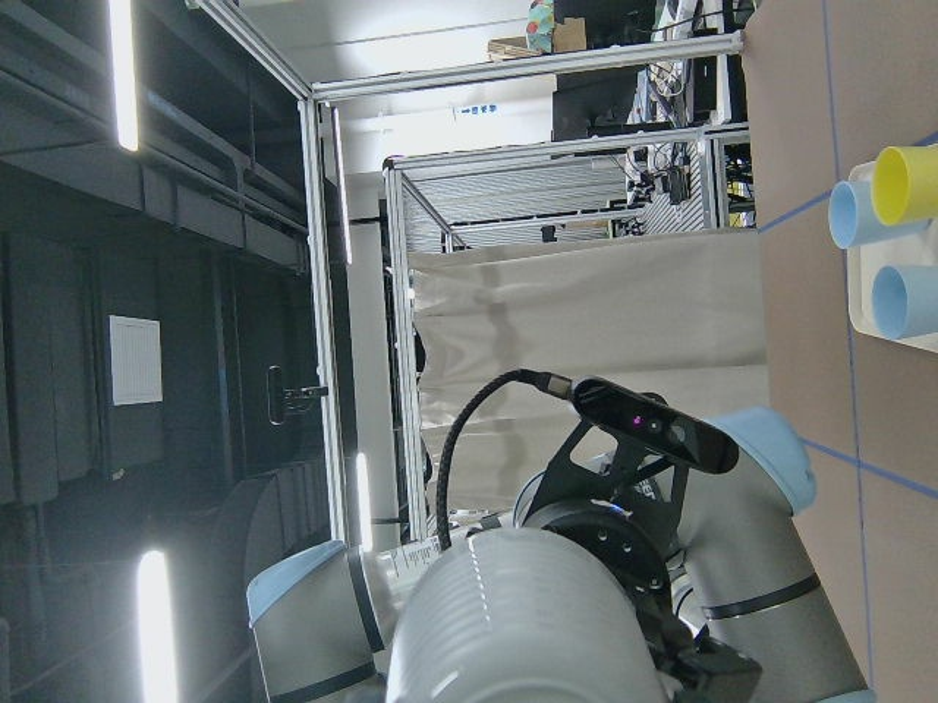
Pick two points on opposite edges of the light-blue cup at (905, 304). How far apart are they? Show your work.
Physical span ≈ 7.0 cm
Opposite edges: (905, 265), (905, 337)
Apparent span = 337 - 265 = 72 px
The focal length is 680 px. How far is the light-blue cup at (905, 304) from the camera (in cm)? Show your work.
Depth = focal length * physical span / apparent span = 680 * 7.0 / 72 = 66.1 cm
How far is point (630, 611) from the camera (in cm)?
22.0
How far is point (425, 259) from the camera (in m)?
2.031
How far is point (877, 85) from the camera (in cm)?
83.8
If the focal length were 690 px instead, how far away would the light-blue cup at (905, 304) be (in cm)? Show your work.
Depth = focal length * physical span / apparent span = 690 * 7.0 / 72 = 67.1 cm
